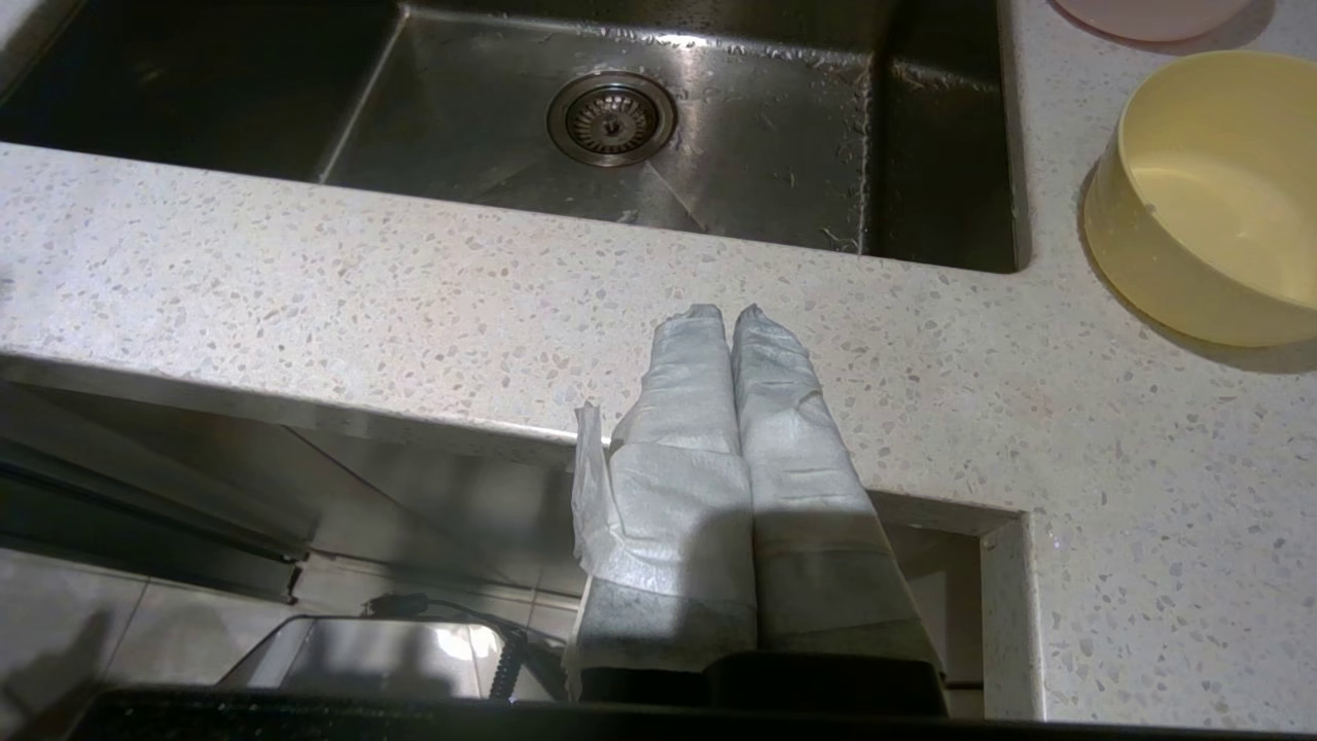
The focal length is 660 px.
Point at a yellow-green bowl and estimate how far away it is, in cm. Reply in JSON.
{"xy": [1203, 195], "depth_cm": 27.9}
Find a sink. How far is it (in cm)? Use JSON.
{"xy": [720, 155], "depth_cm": 58.7}
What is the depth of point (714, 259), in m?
0.27
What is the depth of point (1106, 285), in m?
0.26
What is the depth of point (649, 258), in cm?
27.5
